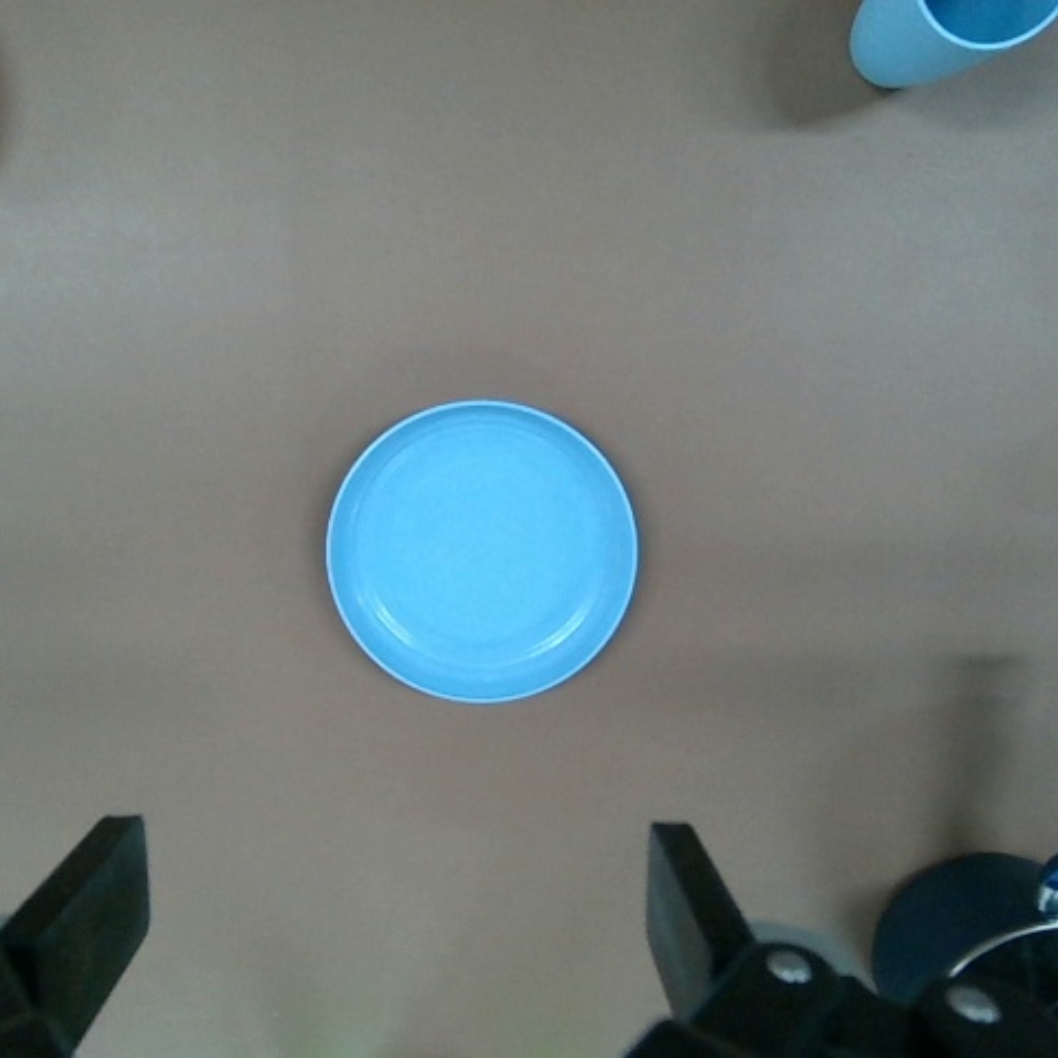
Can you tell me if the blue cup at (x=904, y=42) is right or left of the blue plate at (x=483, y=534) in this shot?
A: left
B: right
B
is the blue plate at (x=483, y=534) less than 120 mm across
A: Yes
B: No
B
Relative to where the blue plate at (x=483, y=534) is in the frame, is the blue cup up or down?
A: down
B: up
B
